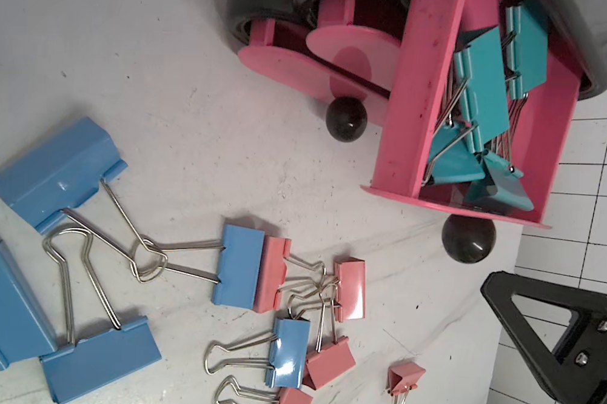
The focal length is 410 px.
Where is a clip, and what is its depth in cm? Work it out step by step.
Position in the image: (90, 363)
Endpoints: (45, 237), (110, 382)
Apparent size = sqrt((110 - 45)^2 + (382 - 237)^2) = 159 px
True size: about 7.7 cm
Depth = focal length * true size / apparent size = 410 * 7.7 / 159 = 19.9 cm
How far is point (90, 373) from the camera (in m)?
0.21
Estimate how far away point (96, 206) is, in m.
0.21
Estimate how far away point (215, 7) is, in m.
0.25
